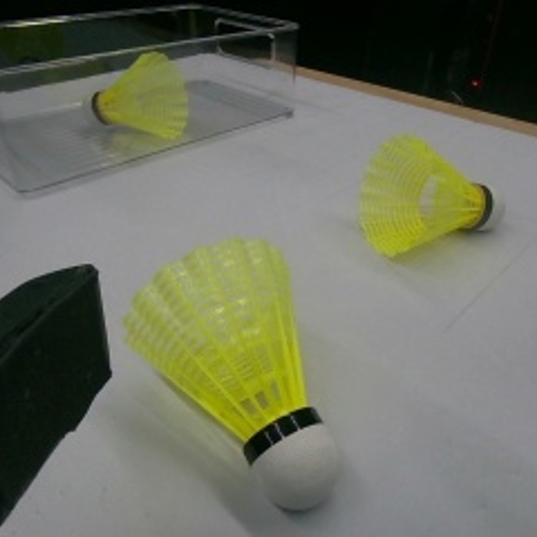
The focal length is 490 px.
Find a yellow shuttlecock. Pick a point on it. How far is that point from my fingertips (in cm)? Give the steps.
Where the fingertips would meet: at (341, 306), depth ≈ 11.2 cm
Yellow shuttlecock: at (211, 318), depth ≈ 15.2 cm
Forward = object depth - fingertip depth = 15.2 - 11.2 = 4.0 cm
Right of the fingertips ≈ -3.7 cm
Down from the fingertips ≈ 0.7 cm
Straight-line distance = √(forward² + right² + down²) = √(4.0² + (-3.7)² + 0.7²) = 5.5 cm
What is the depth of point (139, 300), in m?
0.155
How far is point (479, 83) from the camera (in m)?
1.746
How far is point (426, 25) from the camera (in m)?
1.381
